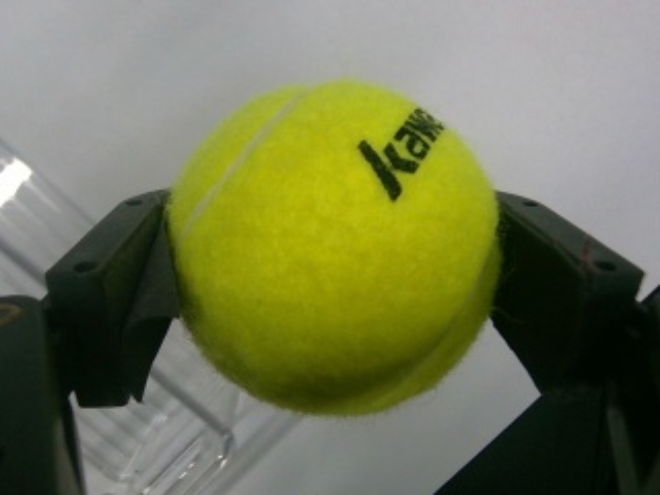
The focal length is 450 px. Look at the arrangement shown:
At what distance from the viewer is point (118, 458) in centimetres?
22.0

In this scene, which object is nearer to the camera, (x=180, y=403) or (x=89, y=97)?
(x=89, y=97)

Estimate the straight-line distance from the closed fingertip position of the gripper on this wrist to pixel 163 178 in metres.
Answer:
0.126

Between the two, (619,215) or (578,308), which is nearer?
(578,308)

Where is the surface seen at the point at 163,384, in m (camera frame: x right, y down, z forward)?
(-0.082, 0.068, 0.218)

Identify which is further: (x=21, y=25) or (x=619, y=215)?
(x=619, y=215)

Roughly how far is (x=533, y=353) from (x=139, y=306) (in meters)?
0.076

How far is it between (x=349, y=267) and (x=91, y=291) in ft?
0.134

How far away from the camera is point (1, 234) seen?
0.199 meters

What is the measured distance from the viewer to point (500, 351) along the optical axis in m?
0.234

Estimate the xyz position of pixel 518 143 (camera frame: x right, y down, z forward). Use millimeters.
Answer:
(90, -50, 219)

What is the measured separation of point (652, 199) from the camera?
0.756ft

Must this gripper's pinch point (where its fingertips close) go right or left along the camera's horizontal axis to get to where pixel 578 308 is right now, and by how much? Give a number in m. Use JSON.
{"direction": "right", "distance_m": 0.043}

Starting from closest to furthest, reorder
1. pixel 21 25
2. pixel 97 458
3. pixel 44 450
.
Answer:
pixel 44 450 < pixel 21 25 < pixel 97 458

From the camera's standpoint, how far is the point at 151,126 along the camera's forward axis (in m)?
0.200

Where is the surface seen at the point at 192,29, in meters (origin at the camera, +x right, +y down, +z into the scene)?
(-0.061, -0.097, 0.196)

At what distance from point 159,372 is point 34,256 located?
8.0cm

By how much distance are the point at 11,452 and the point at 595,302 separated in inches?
3.37

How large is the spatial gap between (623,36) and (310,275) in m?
0.230

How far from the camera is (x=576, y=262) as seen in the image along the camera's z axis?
0.260ft

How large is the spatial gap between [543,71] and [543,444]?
19.0cm

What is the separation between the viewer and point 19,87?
0.191m

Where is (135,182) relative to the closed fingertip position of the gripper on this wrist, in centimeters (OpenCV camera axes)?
(-9.0, -2.6, 9.5)

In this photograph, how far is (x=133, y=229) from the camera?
0.082 meters

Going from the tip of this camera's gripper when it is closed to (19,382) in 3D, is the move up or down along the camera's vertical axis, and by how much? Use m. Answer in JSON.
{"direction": "down", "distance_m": 0.022}

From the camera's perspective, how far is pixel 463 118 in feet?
0.705

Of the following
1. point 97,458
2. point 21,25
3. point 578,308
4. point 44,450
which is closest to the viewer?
point 44,450
